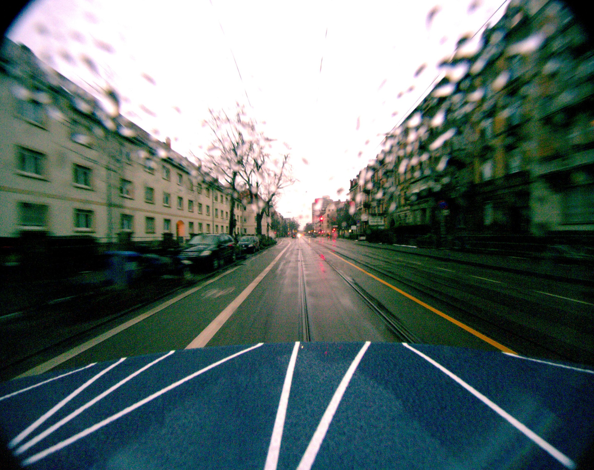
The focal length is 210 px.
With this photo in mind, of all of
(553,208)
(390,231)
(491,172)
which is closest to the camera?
(553,208)

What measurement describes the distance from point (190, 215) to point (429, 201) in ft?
99.3

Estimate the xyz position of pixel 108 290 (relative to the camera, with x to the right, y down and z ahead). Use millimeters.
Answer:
(-5648, 1586, 6206)

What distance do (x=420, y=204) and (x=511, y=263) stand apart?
712 inches

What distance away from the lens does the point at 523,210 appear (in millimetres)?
16135

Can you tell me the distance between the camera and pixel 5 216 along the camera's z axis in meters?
10.6

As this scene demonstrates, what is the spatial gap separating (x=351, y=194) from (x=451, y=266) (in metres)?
60.6

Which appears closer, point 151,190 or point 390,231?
point 151,190

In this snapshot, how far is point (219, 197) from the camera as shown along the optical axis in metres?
38.5

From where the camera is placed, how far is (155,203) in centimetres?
2157

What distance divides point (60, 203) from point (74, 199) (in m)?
0.95

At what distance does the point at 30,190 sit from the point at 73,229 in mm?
2980

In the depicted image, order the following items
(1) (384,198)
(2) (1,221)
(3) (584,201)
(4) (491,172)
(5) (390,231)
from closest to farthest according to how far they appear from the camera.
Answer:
(2) (1,221), (3) (584,201), (4) (491,172), (5) (390,231), (1) (384,198)

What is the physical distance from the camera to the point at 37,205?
38.9 feet

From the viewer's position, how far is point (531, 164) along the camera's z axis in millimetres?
15408

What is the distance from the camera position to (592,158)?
11.5 meters

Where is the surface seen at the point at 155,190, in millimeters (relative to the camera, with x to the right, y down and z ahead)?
(-14752, -4792, 21511)

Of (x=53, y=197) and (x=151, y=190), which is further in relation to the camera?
(x=151, y=190)

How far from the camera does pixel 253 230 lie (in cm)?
5563

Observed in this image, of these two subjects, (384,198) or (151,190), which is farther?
(384,198)

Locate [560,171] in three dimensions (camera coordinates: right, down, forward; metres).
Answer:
(15.98, -4.00, 12.69)

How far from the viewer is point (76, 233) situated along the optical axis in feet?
45.6

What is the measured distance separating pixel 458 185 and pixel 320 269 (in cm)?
2020
